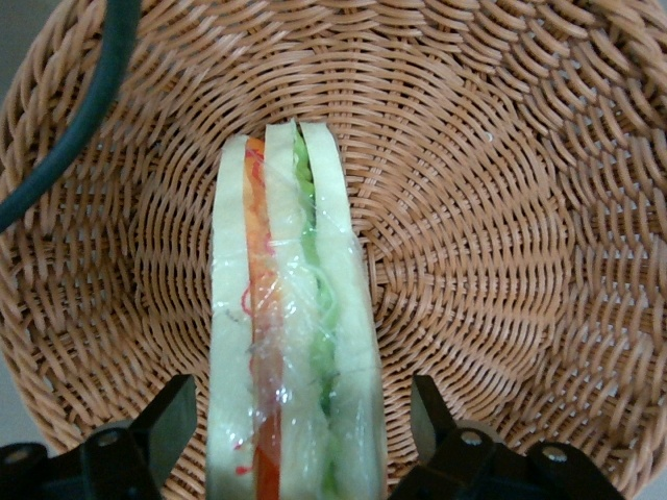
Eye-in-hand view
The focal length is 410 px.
If a level laser beam moves downward across the image from its top, which of the basket weave located at <479, 208> or the sandwich located at <287, 333> does it cross first? Format: JSON
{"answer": "the basket weave"}
Placing cropped thumbnails of the sandwich located at <287, 333> and the basket weave located at <479, 208> side by side in their original left-to-right order, which would be at the left end, the sandwich located at <287, 333> or the basket weave located at <479, 208>? Format: JSON
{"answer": "the sandwich"}
A pointer held at the sandwich located at <287, 333> should indicate the basket weave located at <479, 208>. Which way in the image does it aim horizontally, left or right? Format: JSON
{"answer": "right"}
If both were the same real size, which would look bigger in the photo: the sandwich located at <287, 333> or the basket weave located at <479, 208>? Format: JSON
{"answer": "the sandwich"}
